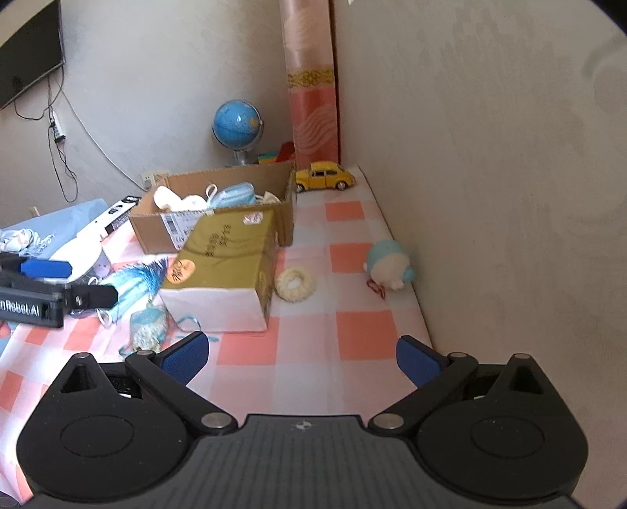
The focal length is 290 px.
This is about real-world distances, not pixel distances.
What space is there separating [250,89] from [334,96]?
1.685 ft

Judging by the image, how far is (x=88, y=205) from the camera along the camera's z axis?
31.31 inches

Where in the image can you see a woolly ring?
(295, 284)

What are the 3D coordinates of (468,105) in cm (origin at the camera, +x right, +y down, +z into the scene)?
(10.8, -10.9, 15.1)

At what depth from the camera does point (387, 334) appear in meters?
0.256

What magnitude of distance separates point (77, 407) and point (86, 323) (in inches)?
13.28

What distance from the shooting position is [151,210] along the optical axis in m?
0.398

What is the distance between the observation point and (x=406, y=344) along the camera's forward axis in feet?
0.393

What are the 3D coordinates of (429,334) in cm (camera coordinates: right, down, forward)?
(11.8, 6.3, 25.7)

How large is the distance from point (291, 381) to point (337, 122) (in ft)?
2.789

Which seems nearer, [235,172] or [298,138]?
[235,172]

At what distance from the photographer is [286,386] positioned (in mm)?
224

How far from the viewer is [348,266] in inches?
13.12

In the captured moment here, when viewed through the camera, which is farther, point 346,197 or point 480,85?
point 346,197

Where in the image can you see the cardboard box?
(157,231)

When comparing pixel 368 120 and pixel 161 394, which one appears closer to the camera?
pixel 161 394

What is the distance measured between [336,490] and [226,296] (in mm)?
215

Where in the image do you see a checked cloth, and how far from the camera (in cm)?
[353, 337], 25.8 cm

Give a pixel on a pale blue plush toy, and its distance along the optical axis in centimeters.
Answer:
(388, 266), 28.0 centimeters

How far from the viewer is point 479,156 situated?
15.3cm

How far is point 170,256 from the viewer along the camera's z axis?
0.382 metres
